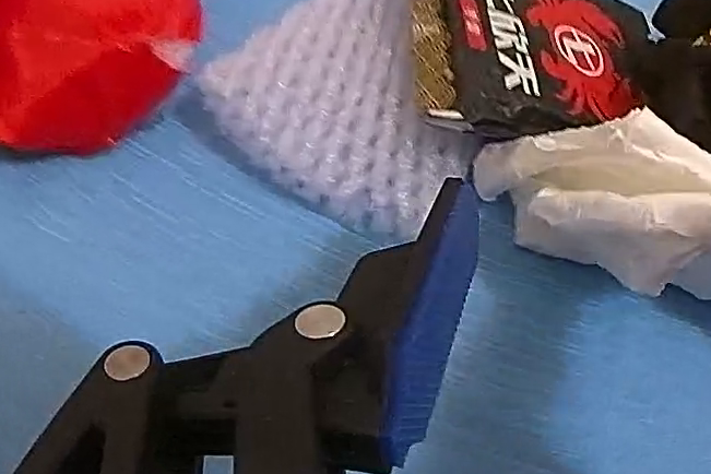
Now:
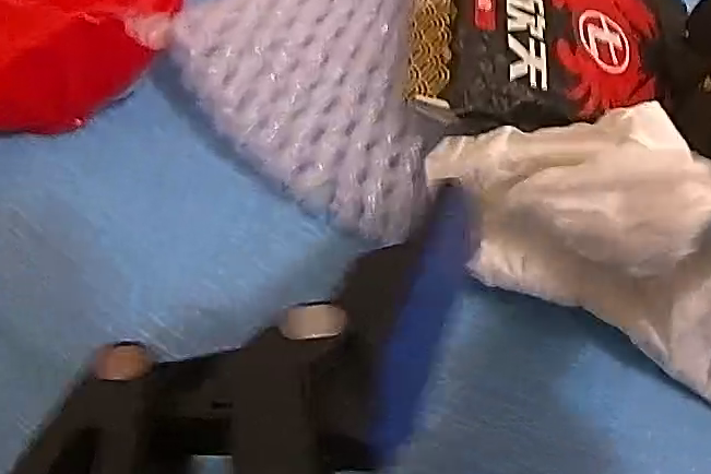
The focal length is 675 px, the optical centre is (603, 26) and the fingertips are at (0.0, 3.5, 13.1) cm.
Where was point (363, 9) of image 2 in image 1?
[366, 40]
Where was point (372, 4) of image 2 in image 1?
[374, 36]
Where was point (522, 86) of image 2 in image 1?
[518, 94]
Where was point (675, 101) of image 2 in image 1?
[650, 93]
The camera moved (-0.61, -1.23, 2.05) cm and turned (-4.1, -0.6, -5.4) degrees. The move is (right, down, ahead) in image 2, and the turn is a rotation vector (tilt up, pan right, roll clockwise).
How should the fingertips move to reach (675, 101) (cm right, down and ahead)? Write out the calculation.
Match in image 1: (650, 93)
Lens distortion: small
With the camera's turn undone = (650, 93) rotated by (4.1, 0.6, 5.4) degrees = (653, 49)
Shift in y = 49 - 101 = -52 px
Pixels from centre = 49 - 26 = 23 px
Depth = (focal length * move down - pixels from centre * move ahead) / shift = (675 * (-1.23) - 23 * 2.05) / (-52) = (-830.25 - 47.15) / (-52) = -877.4 / (-52) = 16.9 cm
Right of the camera = (x - centre x) * depth / focal length = (675 - 603) * 16.9 / 675 = 1.8 cm
Down from the camera = (y - centre y) * depth / focal length = (101 - 26) * 16.9 / 675 = 1.9 cm
Offset = (right, down, depth) - fingertips = (1.8, 1.9, 16.9) - (0.0, 3.5, 13.1) = (1.8, -1.6, 3.8) cm
Between the fingers? no
